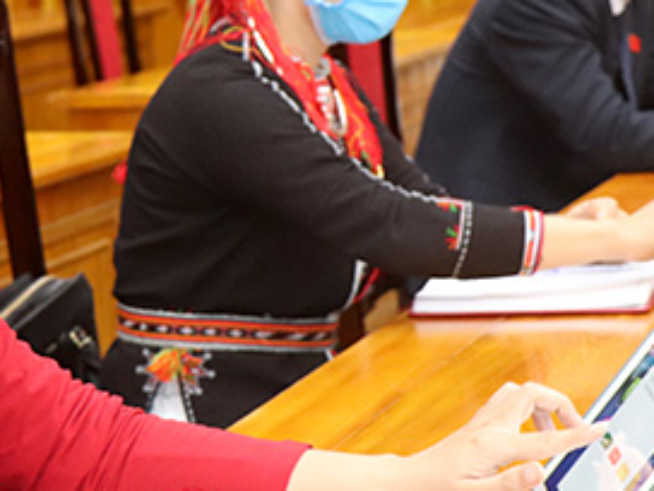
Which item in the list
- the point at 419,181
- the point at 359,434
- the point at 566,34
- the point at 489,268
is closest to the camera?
the point at 359,434

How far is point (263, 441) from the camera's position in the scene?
141 cm

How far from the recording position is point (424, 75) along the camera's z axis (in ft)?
15.9

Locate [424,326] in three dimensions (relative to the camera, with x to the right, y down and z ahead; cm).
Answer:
(11, 9, 200)

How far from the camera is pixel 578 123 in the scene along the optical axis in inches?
113

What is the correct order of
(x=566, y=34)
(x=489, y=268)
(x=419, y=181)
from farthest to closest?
(x=566, y=34) → (x=419, y=181) → (x=489, y=268)

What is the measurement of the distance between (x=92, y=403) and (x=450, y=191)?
169 centimetres

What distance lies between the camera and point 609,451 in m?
1.26

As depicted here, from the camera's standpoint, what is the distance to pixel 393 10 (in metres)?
2.16

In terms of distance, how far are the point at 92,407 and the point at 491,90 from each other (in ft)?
5.73

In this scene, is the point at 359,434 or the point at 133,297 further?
the point at 133,297

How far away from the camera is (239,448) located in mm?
1400

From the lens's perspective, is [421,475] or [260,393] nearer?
[421,475]

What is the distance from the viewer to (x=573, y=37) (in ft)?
9.48

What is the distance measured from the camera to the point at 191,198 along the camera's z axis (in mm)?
2079

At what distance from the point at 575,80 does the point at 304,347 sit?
0.97m

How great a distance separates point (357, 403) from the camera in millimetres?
1700

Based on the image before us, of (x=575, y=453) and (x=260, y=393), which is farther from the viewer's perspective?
(x=260, y=393)

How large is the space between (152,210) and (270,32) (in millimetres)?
260

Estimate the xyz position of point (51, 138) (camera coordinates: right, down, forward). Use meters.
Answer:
(-0.57, -0.22, 3.57)

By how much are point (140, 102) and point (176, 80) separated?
2.00 m

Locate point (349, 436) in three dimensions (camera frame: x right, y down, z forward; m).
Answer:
(0.02, 0.18, 1.59)

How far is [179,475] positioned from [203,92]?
73cm
